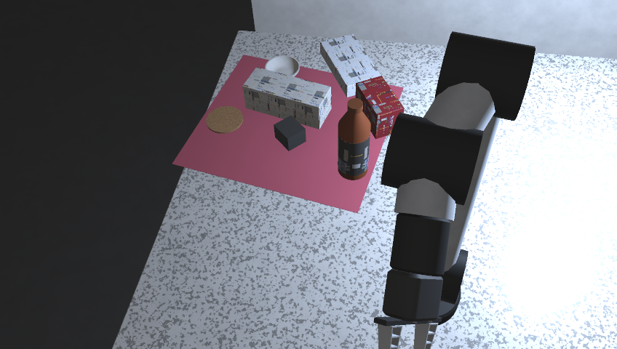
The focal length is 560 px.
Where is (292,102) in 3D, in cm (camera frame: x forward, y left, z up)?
(127.0, 3.7, 16.2)

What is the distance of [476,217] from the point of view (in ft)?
3.720

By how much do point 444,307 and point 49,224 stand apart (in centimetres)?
154.1

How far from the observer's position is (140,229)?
1.967 m

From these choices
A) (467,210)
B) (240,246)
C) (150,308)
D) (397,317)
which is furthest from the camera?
(240,246)

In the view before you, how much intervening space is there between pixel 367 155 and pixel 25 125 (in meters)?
1.730

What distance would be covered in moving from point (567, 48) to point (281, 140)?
935 millimetres

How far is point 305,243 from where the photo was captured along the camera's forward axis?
110.9 cm

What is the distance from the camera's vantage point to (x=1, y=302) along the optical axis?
180.9 centimetres

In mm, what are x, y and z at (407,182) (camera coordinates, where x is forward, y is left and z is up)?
(654, -115, -9)

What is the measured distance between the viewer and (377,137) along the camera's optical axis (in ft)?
4.175

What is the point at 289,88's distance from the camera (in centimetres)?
128.6

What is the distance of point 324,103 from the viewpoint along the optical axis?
127.8 cm

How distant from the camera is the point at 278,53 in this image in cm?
148.0

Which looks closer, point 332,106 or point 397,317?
point 397,317

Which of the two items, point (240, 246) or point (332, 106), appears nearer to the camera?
point (240, 246)

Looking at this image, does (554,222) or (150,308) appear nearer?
(150,308)

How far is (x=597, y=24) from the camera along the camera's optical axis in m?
1.557

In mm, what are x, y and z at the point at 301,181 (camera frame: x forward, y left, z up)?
(1206, 15, -15)

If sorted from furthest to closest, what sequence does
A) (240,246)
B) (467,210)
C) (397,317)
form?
(240,246), (467,210), (397,317)

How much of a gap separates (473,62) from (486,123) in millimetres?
75

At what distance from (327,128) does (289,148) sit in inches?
4.29

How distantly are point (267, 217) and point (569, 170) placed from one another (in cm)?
64.8
